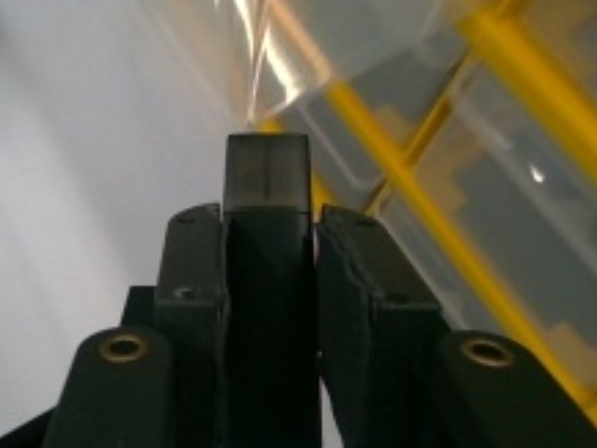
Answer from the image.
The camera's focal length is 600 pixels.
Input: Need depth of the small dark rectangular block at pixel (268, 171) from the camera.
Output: 9.3 cm, roughly.
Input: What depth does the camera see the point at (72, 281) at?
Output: Roughly 35.8 cm from the viewpoint.
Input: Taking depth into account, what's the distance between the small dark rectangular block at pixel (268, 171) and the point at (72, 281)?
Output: About 30.0 cm.
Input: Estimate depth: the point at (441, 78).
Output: The depth is 23.4 cm.
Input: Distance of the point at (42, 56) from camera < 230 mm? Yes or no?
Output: No
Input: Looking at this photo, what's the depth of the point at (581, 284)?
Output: Roughly 22.7 cm from the viewpoint.
